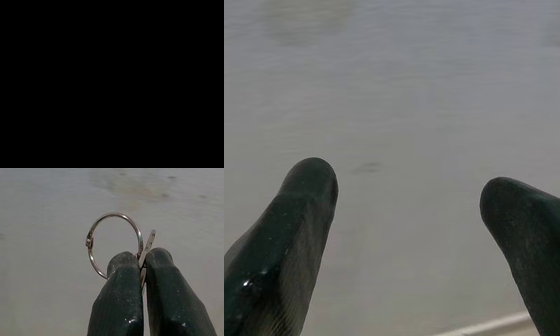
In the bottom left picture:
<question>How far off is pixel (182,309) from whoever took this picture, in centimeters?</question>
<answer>Roughly 5.9 cm.</answer>
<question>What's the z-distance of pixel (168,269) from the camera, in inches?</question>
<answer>Roughly 2.9 in.</answer>
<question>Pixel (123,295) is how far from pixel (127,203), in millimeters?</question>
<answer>Roughly 237 mm.</answer>
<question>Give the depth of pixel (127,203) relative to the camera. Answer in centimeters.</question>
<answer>Roughly 28.4 cm.</answer>
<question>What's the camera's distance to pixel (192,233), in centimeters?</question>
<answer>Roughly 28.8 cm.</answer>
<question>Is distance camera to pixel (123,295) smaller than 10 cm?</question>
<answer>Yep.</answer>
